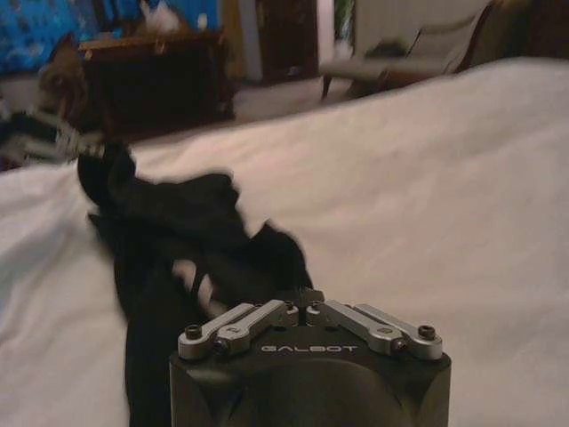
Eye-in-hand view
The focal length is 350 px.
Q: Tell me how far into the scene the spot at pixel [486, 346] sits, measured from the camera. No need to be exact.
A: about 25 cm
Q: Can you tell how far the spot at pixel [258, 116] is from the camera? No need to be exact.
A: about 336 cm
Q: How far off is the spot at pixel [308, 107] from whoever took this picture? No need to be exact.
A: about 349 cm
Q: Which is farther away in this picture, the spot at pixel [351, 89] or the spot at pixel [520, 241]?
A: the spot at pixel [351, 89]
